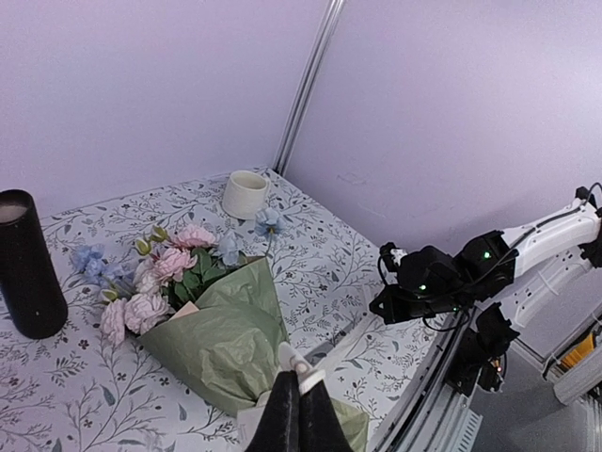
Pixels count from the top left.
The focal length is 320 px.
Input: Guess how far the spot at (494, 38) is from the lens.
Output: 56.5 cm
Input: Is the distance from the camera to the spot at (312, 152) greater than the distance to the spot at (434, 320)?
Output: yep
Input: Estimate the distance between the camera and the spot at (160, 18).
Output: 49.3 cm
Input: Estimate the camera's range to the spot at (402, 164).
Output: 81.3 cm
Input: What's the depth of the spot at (33, 311) in this frame?
Output: 31.5 cm
Input: Give the depth of the spot at (405, 208) relative to the camera.
Output: 83.9 cm
Input: how far between the spot at (33, 311) and the spot at (402, 164)
Output: 84.7 cm
Input: How much distance lies between the spot at (434, 320) and the spot at (160, 18), point to point?
Output: 86.6 cm
